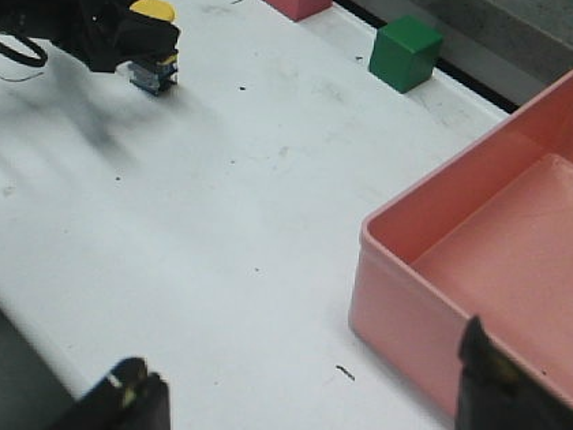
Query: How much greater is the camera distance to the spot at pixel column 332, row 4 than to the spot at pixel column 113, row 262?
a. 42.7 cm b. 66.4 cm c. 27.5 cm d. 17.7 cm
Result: c
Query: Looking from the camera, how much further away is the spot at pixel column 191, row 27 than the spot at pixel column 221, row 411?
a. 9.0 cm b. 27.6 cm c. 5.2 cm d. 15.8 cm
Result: b
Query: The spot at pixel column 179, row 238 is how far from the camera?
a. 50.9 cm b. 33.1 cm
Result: a
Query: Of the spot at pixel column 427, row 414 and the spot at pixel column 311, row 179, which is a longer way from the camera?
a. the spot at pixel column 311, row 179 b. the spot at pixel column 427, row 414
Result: a
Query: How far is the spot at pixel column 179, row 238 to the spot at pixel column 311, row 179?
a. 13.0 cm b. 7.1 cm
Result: a
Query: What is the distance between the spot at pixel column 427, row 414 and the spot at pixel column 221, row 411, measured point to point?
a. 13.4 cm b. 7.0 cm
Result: a
